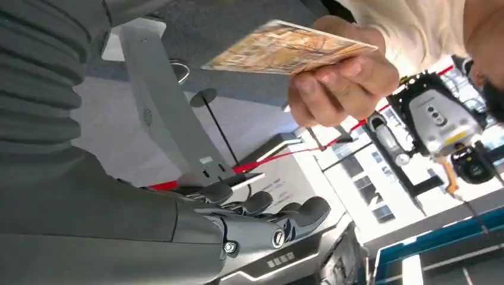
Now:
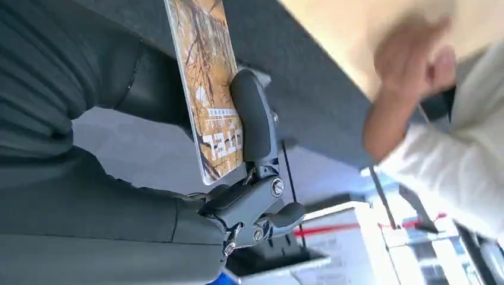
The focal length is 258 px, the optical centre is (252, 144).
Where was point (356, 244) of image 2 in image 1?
[297, 176]
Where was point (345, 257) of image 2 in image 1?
[290, 190]
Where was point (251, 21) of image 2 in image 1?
out of view
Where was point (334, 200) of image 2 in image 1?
[270, 145]
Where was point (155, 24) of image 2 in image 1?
out of view
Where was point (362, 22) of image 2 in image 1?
out of view
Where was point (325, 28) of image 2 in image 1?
out of view
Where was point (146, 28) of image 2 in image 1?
out of view
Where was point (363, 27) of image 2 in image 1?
out of view
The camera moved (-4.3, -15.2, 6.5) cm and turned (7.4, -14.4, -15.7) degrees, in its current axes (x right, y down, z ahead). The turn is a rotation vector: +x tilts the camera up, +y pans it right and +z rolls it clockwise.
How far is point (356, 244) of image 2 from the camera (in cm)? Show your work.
Same point in image 1: (297, 176)
Lens distortion: small
Corrected for the turn = (297, 176) rotated by (-7.4, 14.4, 15.7) degrees = (353, 236)
Disparity in y = 236 - 244 = -8 px, too small to triangulate
Estimated depth ≈ 474.1 cm
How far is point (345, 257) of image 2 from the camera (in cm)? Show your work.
Same point in image 1: (290, 190)
Lens distortion: small
Corrected for the turn = (290, 190) rotated by (-7.4, 14.4, 15.7) degrees = (342, 249)
Disparity in y = 249 - 257 = -8 px, too small to triangulate
Estimated depth ≈ 470.9 cm
